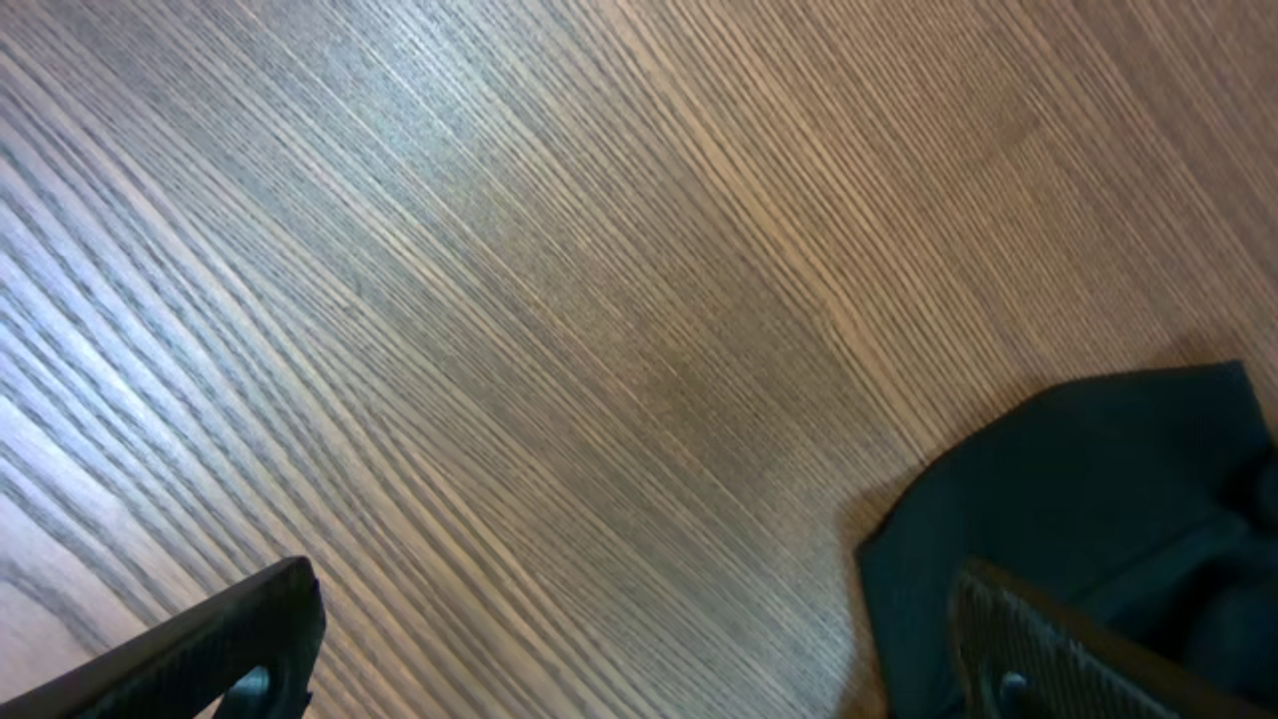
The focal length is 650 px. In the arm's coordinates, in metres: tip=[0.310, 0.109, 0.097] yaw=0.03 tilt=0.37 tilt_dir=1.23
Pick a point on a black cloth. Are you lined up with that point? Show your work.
Black cloth: pixel (1107, 492)
Going straight down, the gripper lands at: (588, 430)
Offset right in the picture: about 0.182 m
Offset up in the picture: about -0.025 m
Picture right, in the arm's axes = (cos(yaw), sin(yaw)) = (cos(0.03), sin(0.03)) = (1.000, 0.030)
Picture up, in the arm's axes = (-sin(yaw), cos(yaw)) = (-0.030, 1.000)
Move = offset right * picture right + offset up * picture up = 0.182 * (1.000, 0.030) + (-0.025) * (-0.030, 1.000) = (0.183, -0.020) m
New position = tip + move = (0.310, 0.109) + (0.183, -0.020) = (0.493, 0.089) m
Distance to move = sqrt(0.183^2 + (-0.020)^2) = 0.184 m
Lined up (within 0.02 m)? 0.184 >= 0.02, so no
